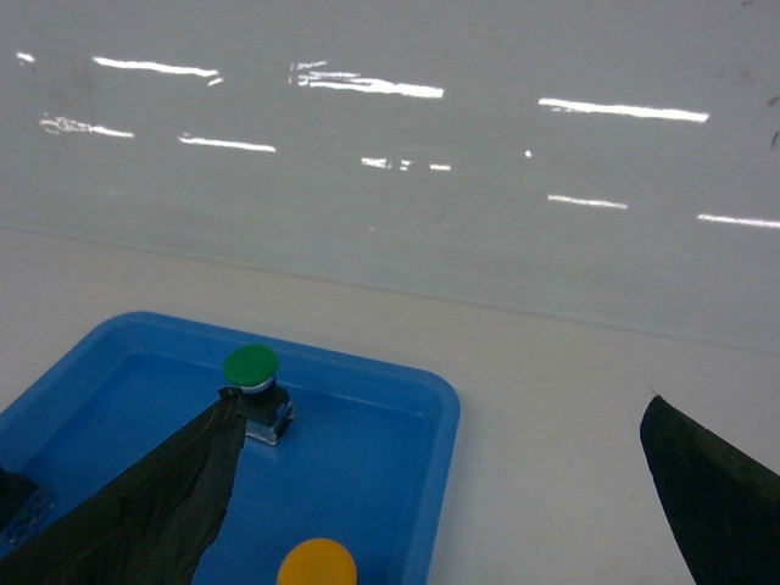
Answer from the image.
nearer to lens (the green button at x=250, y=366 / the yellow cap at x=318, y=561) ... yellow cap
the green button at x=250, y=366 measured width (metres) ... 0.038
